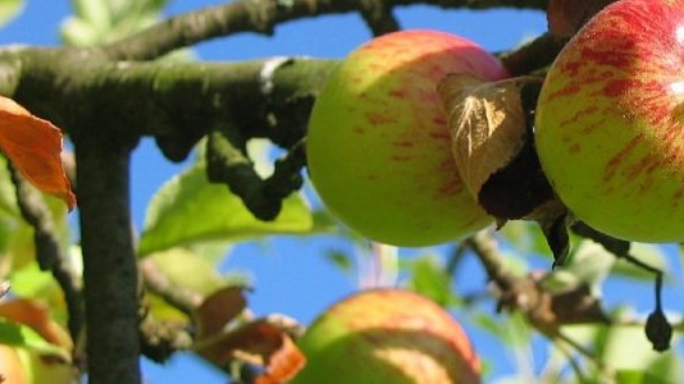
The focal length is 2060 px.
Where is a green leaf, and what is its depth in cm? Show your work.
Pixel: (211, 215)
Edges: (146, 214), (313, 216)
Size in pixels = √((313 - 146)² + (216 - 214)²) = 167 px
Physical size ≈ 6.1 cm
Depth = focal length · physical size / size in pixels = 2060 · 6.1 / 167 = 75.2 cm
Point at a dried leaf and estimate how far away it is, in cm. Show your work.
Pixel: (483, 124)
Edges: (477, 195), (480, 78)
Size in pixels = √((480 - 477)² + (195 - 78)²) = 117 px
Physical size ≈ 2.9 cm
Depth = focal length · physical size / size in pixels = 2060 · 2.9 / 117 = 51.1 cm
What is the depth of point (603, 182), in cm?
47.5
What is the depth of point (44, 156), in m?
0.47
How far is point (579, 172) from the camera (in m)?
0.48
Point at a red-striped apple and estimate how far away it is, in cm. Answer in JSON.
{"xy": [669, 115], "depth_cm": 47.2}
